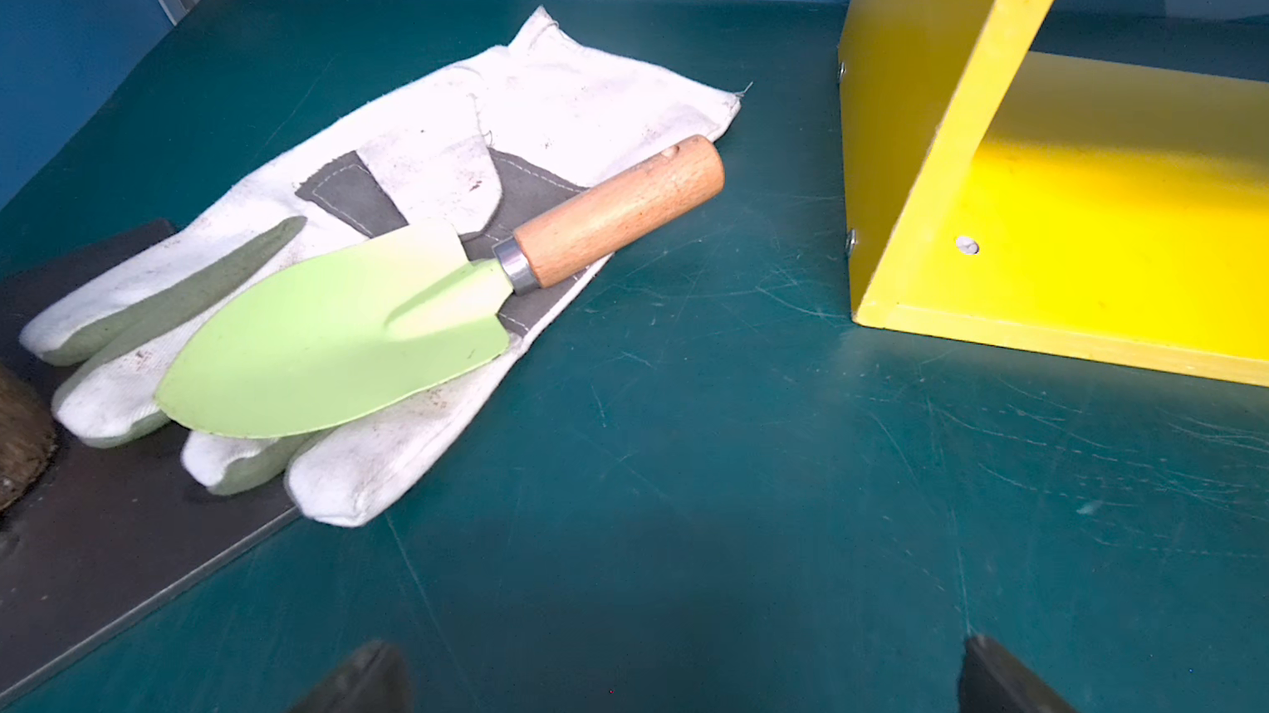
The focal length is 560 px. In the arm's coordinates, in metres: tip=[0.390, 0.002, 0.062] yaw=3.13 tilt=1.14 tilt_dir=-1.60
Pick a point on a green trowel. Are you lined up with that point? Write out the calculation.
Green trowel: pixel (369, 322)
Where the gripper would land, going straight down: (671, 702)
Error right in the picture ≈ -0.101 m
Error up in the picture ≈ 0.098 m
Picture right, in the arm's axes = (cos(yaw), sin(yaw)) = (cos(3.13), sin(3.13)) = (-1.000, 0.012)
Picture up, in the arm's axes = (-sin(yaw), cos(yaw)) = (-0.012, -1.000)
Move = error right × picture right + error up × picture up = -0.101 × (-1.000, 0.012) + 0.098 × (-0.012, -1.000) = (0.100, -0.099) m
Target = tip + move = (0.390, 0.002) + (0.100, -0.099) = (0.490, -0.097) m
Length of the move = √(0.100² + (-0.099)²) = 0.141 m
Lined up (within 0.02 m)? 0.141 ≥ 0.02, so no
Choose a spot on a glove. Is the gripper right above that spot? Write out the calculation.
Glove: pixel (574, 111)
Where the gripper would land, going straight down: (671, 702)
Error right in the picture ≈ -0.051 m
Error up in the picture ≈ 0.228 m
Picture right, in the arm's axes = (cos(yaw), sin(yaw)) = (cos(3.13), sin(3.13)) = (-1.000, 0.012)
Picture up, in the arm's axes = (-sin(yaw), cos(yaw)) = (-0.012, -1.000)
Move = error right × picture right + error up × picture up = -0.051 × (-1.000, 0.012) + 0.228 × (-0.012, -1.000) = (0.048, -0.229) m
Target = tip + move = (0.390, 0.002) + (0.048, -0.229) = (0.438, -0.227) m
Length of the move = √(0.048² + (-0.229)²) = 0.234 m
Lined up (within 0.02 m)? 0.234 ≥ 0.02, so no
